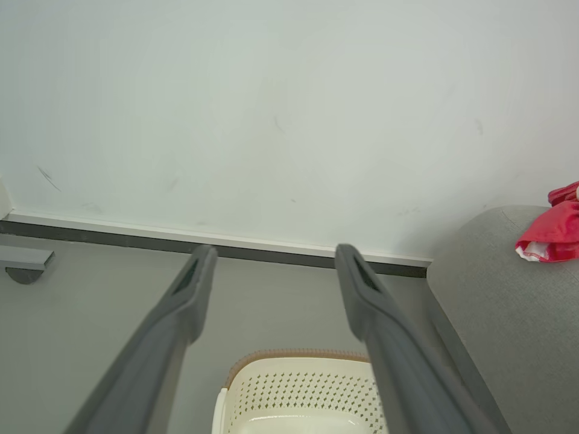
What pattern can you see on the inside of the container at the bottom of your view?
It has rows of small holes or dots.
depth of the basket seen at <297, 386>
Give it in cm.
47.0 cm, roughly.
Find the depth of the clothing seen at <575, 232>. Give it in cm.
Roughly 47.2 cm.
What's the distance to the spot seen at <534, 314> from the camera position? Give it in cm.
That's 46.3 cm.
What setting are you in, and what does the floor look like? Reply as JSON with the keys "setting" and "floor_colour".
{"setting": "indoors, facing a wall", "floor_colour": "grey"}
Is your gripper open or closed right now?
The gripper is open, with its two fingers apart.
